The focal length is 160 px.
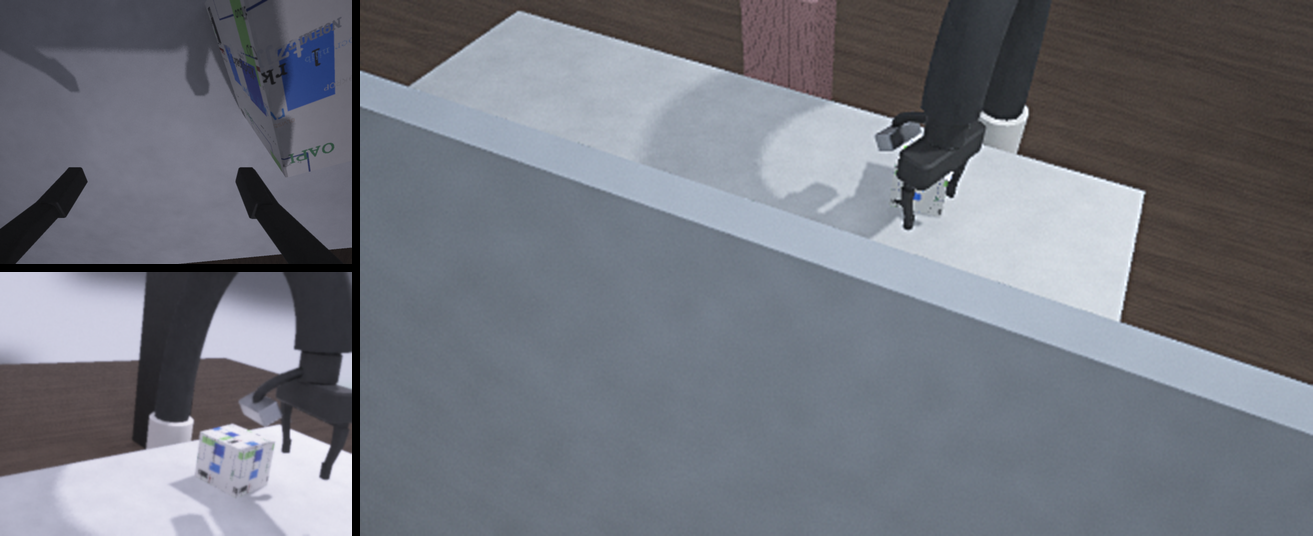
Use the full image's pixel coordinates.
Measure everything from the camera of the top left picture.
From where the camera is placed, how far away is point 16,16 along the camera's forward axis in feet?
0.357

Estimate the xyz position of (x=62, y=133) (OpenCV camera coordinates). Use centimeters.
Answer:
(-10.9, 0.2, 15.8)

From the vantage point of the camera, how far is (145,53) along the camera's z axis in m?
0.116

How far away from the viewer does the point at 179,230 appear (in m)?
0.236

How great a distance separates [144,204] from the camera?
0.686 ft

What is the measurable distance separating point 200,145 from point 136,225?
16.6cm

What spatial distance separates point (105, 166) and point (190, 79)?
128 millimetres

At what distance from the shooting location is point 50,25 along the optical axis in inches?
4.35

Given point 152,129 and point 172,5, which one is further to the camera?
point 152,129

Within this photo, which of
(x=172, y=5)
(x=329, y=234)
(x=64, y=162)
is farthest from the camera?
(x=329, y=234)

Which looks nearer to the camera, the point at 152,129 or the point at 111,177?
the point at 152,129

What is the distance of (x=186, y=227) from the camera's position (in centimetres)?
23.3

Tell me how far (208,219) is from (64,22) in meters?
0.249

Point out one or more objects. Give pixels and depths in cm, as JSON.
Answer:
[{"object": "box", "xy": [291, 75], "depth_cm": 5.0}]

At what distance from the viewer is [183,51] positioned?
114 mm

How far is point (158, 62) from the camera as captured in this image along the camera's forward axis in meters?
0.119

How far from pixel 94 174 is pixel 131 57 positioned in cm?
13.6

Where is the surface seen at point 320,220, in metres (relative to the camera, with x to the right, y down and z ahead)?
(0.182, 0.112, 0.207)
